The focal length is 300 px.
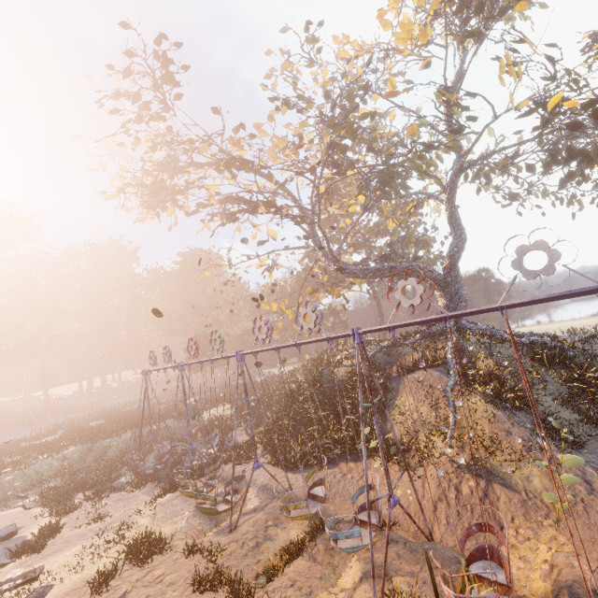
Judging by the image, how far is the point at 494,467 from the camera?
1041 centimetres

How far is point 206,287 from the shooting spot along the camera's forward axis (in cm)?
6144

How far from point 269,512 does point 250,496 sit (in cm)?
247

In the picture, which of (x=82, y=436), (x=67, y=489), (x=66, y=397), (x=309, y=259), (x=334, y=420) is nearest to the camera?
(x=334, y=420)

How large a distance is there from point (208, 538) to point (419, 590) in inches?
288

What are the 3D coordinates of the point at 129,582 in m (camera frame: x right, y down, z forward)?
(-5.12, 8.57, 9.03)

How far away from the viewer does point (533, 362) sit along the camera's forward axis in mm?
15547

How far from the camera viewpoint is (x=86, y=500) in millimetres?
15617

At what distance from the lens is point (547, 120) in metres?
16.8

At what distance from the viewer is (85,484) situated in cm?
1755

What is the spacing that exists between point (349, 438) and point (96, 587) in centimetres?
1042

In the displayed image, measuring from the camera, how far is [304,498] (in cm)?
1234

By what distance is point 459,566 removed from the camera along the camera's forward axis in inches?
299

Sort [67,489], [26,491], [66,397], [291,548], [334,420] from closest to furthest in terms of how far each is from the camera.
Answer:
[291,548]
[334,420]
[67,489]
[26,491]
[66,397]

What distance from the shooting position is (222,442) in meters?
20.7

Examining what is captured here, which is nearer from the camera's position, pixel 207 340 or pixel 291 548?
pixel 291 548

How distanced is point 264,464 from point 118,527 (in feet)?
22.4

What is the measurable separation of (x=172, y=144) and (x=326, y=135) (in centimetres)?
917

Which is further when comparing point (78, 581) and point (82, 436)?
point (82, 436)

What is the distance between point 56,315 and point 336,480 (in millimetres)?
63894

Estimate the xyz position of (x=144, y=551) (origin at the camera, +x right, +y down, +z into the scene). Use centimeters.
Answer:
(-507, 829, 981)

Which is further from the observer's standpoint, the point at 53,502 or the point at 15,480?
the point at 15,480

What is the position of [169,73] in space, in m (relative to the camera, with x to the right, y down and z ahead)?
(-7.64, -13.31, 17.64)
